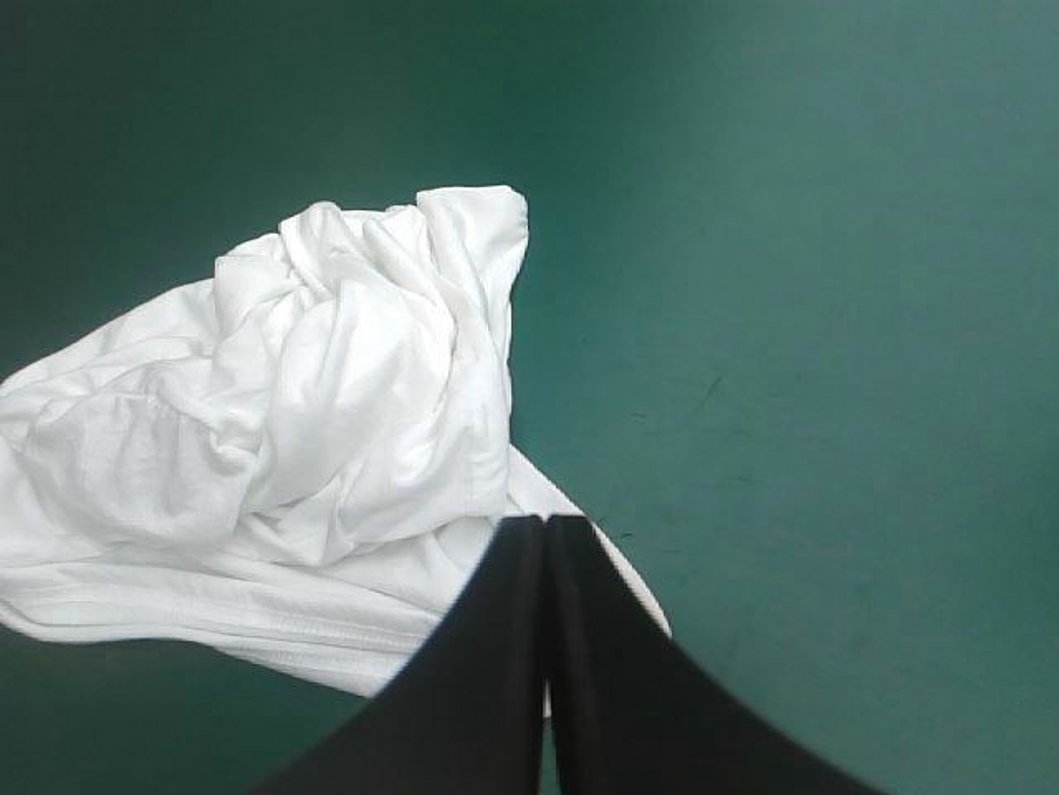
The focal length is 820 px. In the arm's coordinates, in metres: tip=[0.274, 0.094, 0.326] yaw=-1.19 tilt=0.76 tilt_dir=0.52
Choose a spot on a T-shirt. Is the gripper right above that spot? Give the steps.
T-shirt: pixel (330, 398)
Where the gripper would land: (594, 655)
Gap right in the image ≈ -0.108 m
Gap up in the image ≈ 0.097 m
Image right, in the arm's axes = (cos(yaw), sin(yaw)) = (cos(-1.19), sin(-1.19)) = (0.372, -0.928)
Image up, in the arm's axes = (-sin(yaw), cos(yaw)) = (0.928, 0.372)
Move = gap right * image right + gap up * image up = -0.108 * (0.372, -0.928) + 0.097 * (0.928, 0.372) = (0.050, 0.136) m
Target = tip + move = (0.274, 0.094) + (0.050, 0.136) = (0.324, 0.230) m
Distance to move = sqrt(0.050^2 + 0.136^2) = 0.145 m
Lined up (within 0.02 m)? 0.145 >= 0.02, so no
